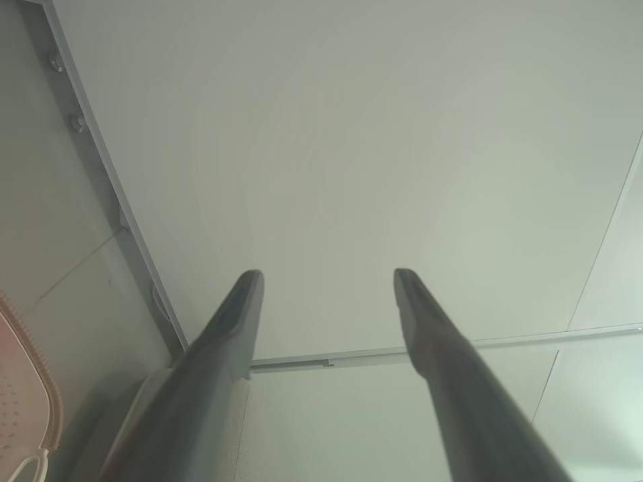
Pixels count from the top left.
Q1. Can you tell how far the spot at (63, 393) is from the camera? Measure in m.
A1. 0.604 m

Q2. Q: distance between the spot at (63, 393) and the basket at (5, 374)? Measure in m.
A2. 0.258 m

Q3. Which of the spot at (605, 395) or the basket at (5, 374) is the shorter distance from the camera?
A3. the basket at (5, 374)

Q4. Is the spot at (388, 266) less than 2 m away from where the picture was taken?
A4. yes

Q5. How far is the spot at (560, 217) from me, looking through this camera? Measure in m.
A5. 0.738 m

Q6. Quick one: depth of the spot at (404, 394)? Measure in m.
A6. 1.058 m

